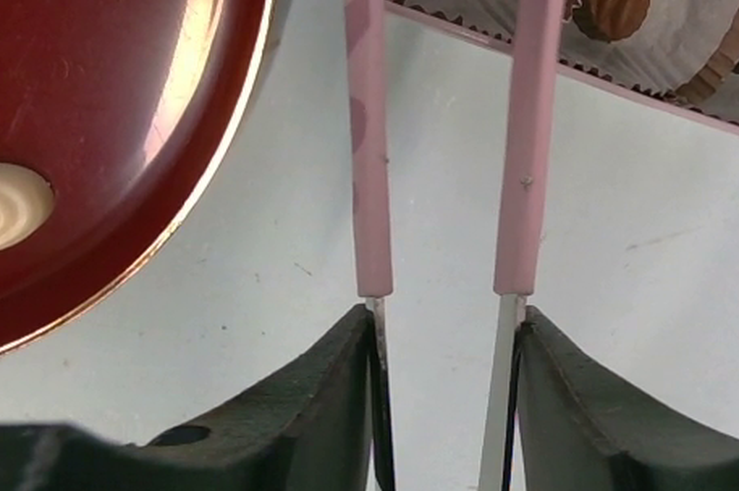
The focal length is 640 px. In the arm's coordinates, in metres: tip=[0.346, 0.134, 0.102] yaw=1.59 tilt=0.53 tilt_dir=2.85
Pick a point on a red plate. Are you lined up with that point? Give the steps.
Red plate: at (99, 13)
Where the gripper would land: (406, 201)
Offset right in the picture: about -0.088 m
Offset up in the picture: about 0.066 m
Picture right, in the arm's axes = (cos(yaw), sin(yaw)) = (cos(1.59), sin(1.59)) = (-0.019, 1.000)
Picture up, in the arm's axes = (-sin(yaw), cos(yaw)) = (-1.000, -0.019)
Move = offset right * picture right + offset up * picture up = -0.088 * (-0.019, 1.000) + 0.066 * (-1.000, -0.019) = (-0.064, -0.089) m
Target = tip + move = (0.346, 0.134) + (-0.064, -0.089) = (0.282, 0.045) m
Length of the move = sqrt((-0.064)^2 + (-0.089)^2) = 0.110 m
Lined up (within 0.02 m)? 0.110 >= 0.02, so no
